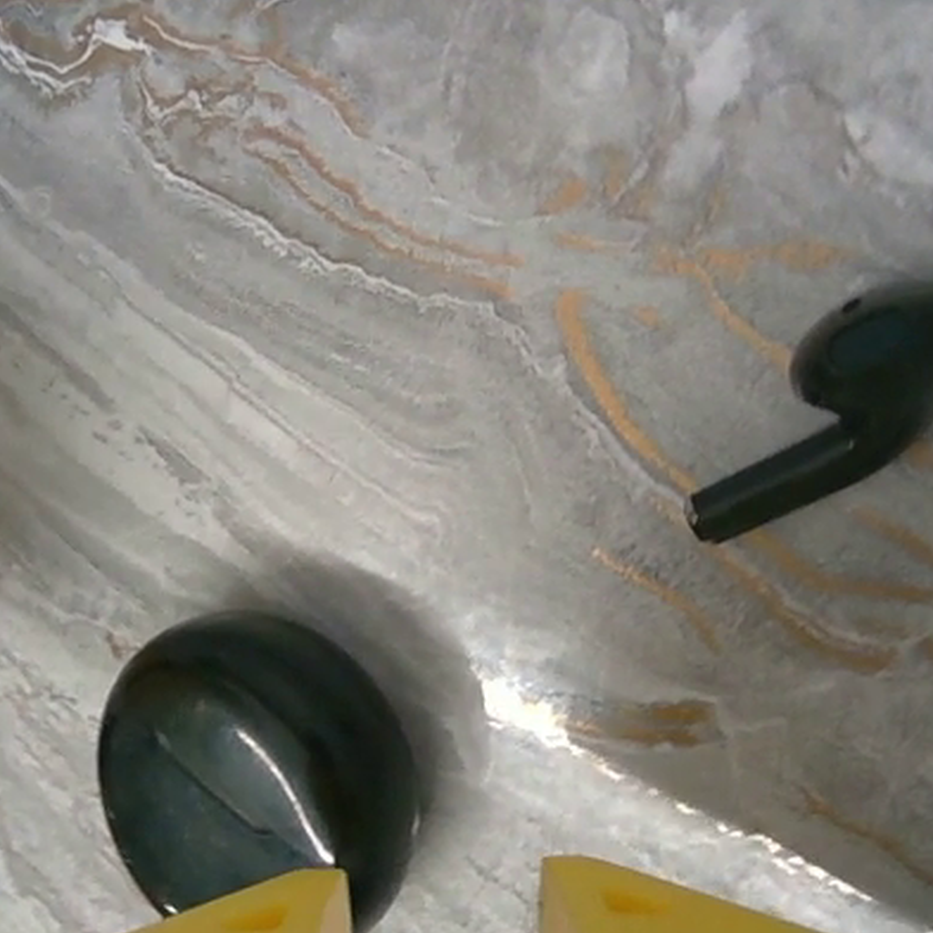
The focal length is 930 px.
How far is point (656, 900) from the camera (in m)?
0.080
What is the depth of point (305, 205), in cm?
11.9
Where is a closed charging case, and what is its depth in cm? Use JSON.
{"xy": [259, 768], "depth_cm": 11.6}
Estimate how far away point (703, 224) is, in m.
0.097
